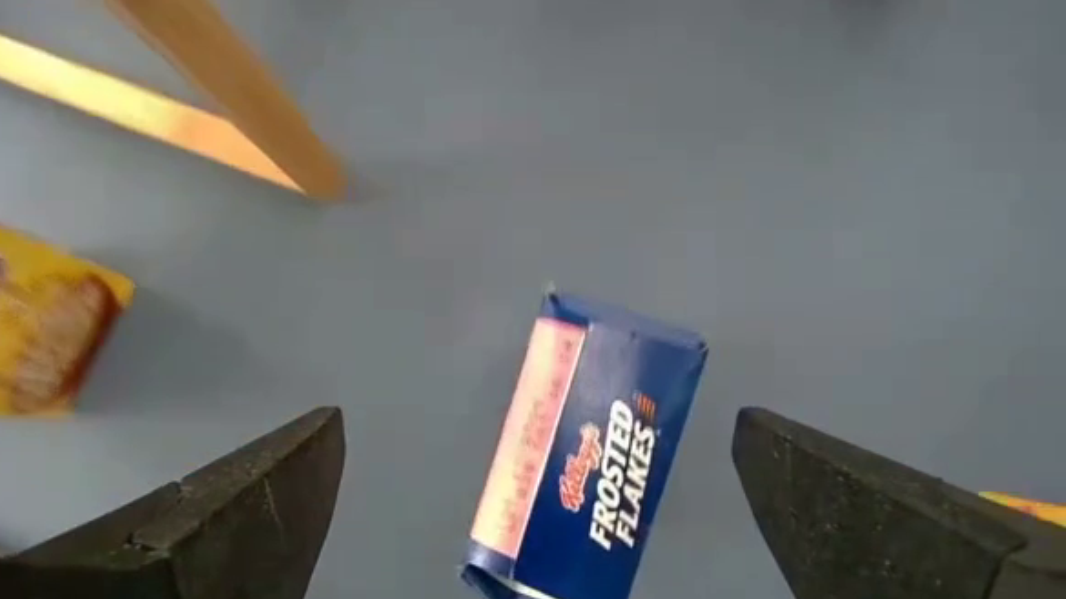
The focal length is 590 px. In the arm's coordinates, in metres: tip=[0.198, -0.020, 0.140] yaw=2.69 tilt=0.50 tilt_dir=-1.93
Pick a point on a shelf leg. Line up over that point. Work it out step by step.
Shelf leg: at (246, 97)
Going straight down, the gripper lands at: (537, 429)
Offset right in the picture ≈ -0.096 m
Offset up in the picture ≈ 0.111 m
Picture right, in the arm's axes = (cos(yaw), sin(yaw)) = (cos(2.69), sin(2.69)) = (-0.900, 0.436)
Picture up, in the arm's axes = (-sin(yaw), cos(yaw)) = (-0.436, -0.900)
Move = offset right * picture right + offset up * picture up = -0.096 * (-0.900, 0.436) + 0.111 * (-0.436, -0.900) = (0.038, -0.142) m
Target = tip + move = (0.198, -0.020) + (0.038, -0.142) = (0.236, -0.162) m
Length of the move = sqrt(0.038^2 + (-0.142)^2) = 0.147 m
Already lined up (within 0.02 m)? 0.147 >= 0.02, so no
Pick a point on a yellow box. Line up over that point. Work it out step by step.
Yellow box: at (0, 334)
Going straight down, the gripper lands at: (537, 429)
Offset right in the picture ≈ -0.207 m
Offset up in the picture ≈ 0.035 m
Picture right, in the arm's axes = (cos(yaw), sin(yaw)) = (cos(2.69), sin(2.69)) = (-0.900, 0.436)
Picture up, in the arm's axes = (-sin(yaw), cos(yaw)) = (-0.436, -0.900)
Move = offset right * picture right + offset up * picture up = -0.207 * (-0.900, 0.436) + 0.035 * (-0.436, -0.900) = (0.171, -0.122) m
Target = tip + move = (0.198, -0.020) + (0.171, -0.122) = (0.369, -0.142) m
Length of the move = sqrt(0.171^2 + (-0.122)^2) = 0.210 m
Already lined up (within 0.02 m)? 0.210 >= 0.02, so no
